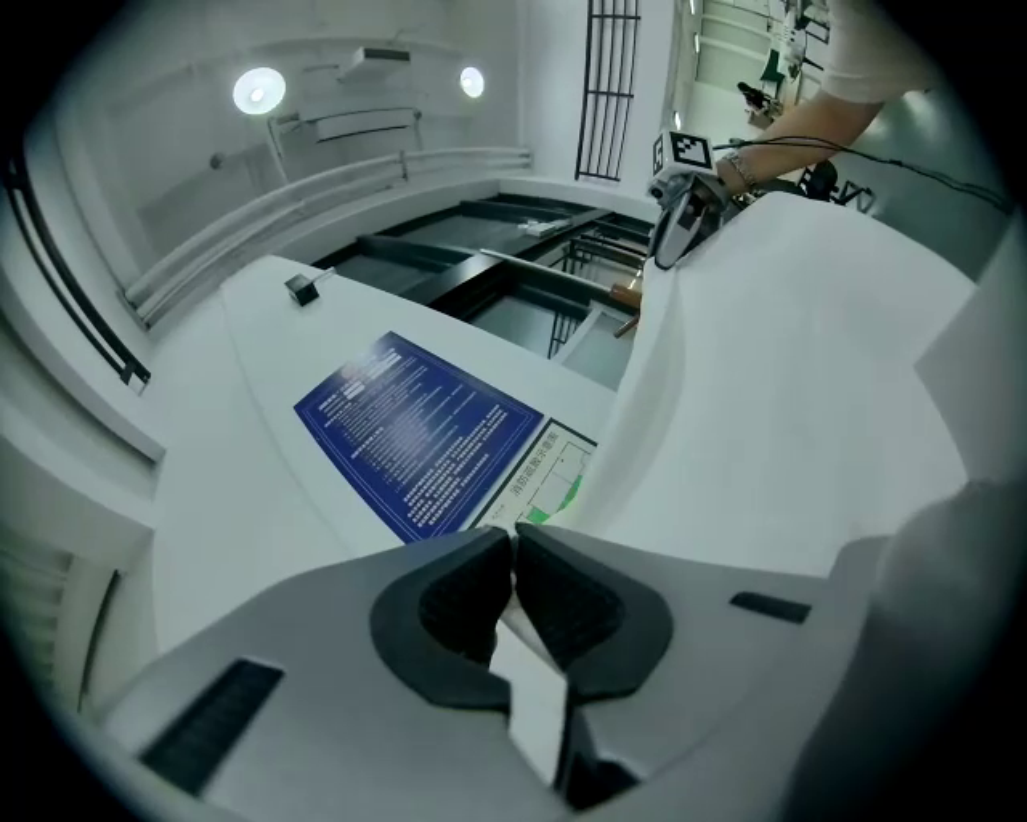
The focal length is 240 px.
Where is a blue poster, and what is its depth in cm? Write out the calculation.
Location: (422, 429)
Edges: (355, 489), (469, 375)
Size in the image = sqrt((469 - 355)^2 + (489 - 375)^2) = 161 px
Real size ≈ 29.5 cm
Depth = focal length * real size / size in the image = 240 * 29.5 / 161 = 44.0 cm
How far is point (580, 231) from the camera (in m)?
2.089
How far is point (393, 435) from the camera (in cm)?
40.6
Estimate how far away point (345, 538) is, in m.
0.305
